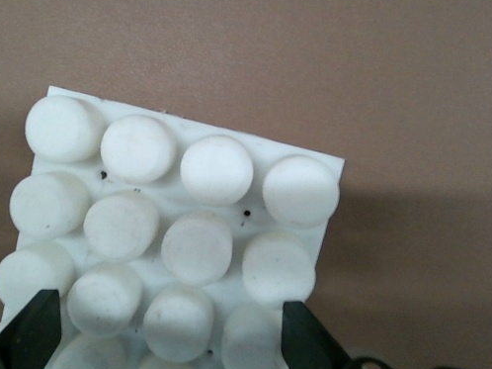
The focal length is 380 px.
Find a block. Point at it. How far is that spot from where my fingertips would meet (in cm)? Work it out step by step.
Where the fingertips would meet: pixel (175, 300), depth ≈ 16.4 cm
Block: pixel (175, 229), depth ≈ 14.6 cm
Forward = object depth − fingertip depth = 14.6 − 16.4 = -1.8 cm
Right of the fingertips ≈ 0.1 cm
Down from the fingertips ≈ -3.4 cm
Total distance = √(forward² + right² + down²) = √((-1.8)² + 0.1² + (-3.4)²) = 3.8 cm
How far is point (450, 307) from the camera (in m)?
0.159
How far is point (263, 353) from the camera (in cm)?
14.0
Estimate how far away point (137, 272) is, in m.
0.161
